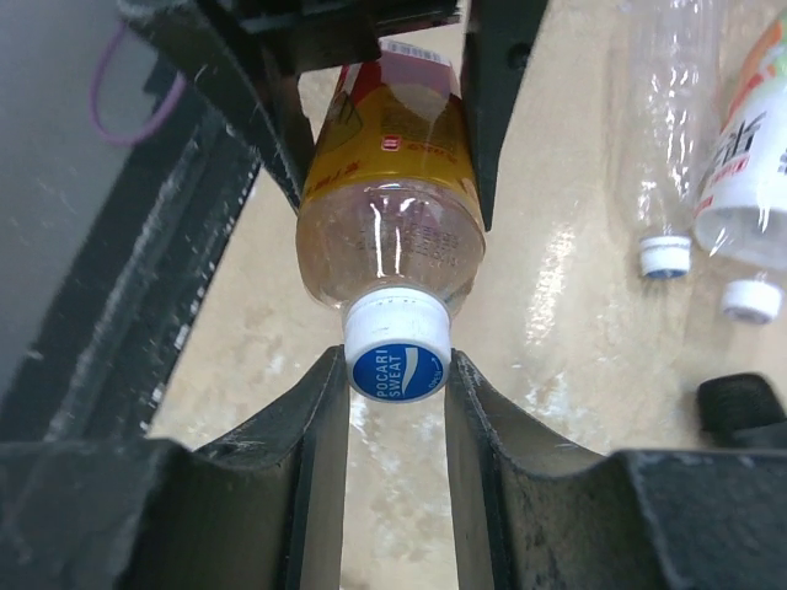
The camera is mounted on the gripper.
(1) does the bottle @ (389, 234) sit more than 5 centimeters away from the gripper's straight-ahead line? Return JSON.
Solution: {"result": false}
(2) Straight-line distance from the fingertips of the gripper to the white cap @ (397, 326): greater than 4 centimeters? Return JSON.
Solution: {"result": false}
